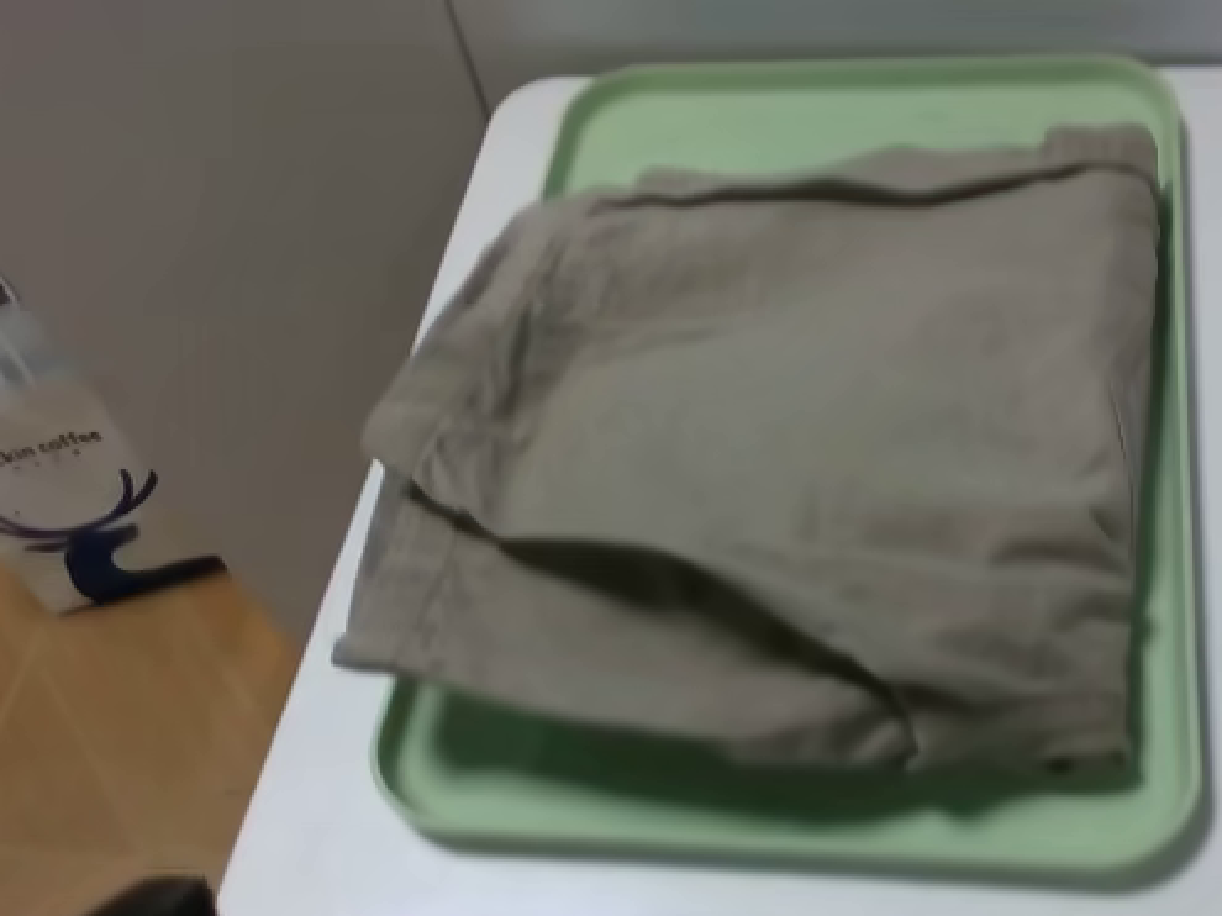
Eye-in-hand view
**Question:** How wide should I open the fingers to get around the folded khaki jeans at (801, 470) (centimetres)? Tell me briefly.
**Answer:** Looks like 26.0cm.

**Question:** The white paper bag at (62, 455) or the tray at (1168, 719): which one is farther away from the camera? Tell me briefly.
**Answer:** The white paper bag is the more distant one.

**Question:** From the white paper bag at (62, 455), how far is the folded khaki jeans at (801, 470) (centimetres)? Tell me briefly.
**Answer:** 105.1cm or so.

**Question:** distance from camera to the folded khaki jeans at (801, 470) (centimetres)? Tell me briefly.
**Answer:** Somewhere near 48.4cm.

